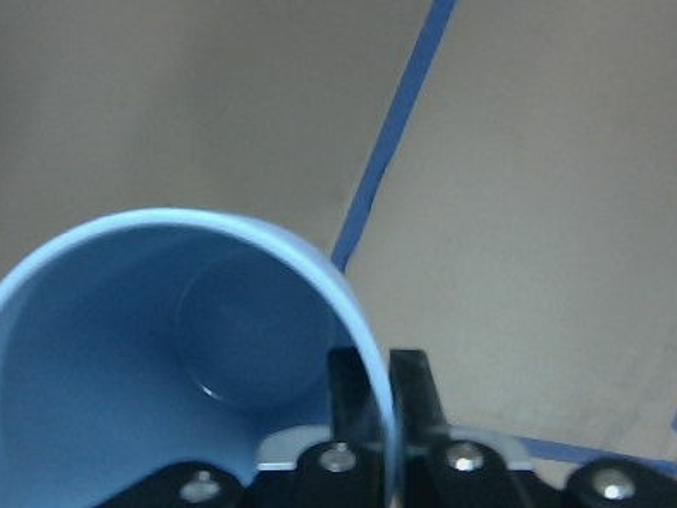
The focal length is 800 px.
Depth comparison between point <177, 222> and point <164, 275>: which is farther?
point <164, 275>
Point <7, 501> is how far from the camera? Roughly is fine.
0.15 metres
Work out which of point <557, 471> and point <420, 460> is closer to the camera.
point <420, 460>
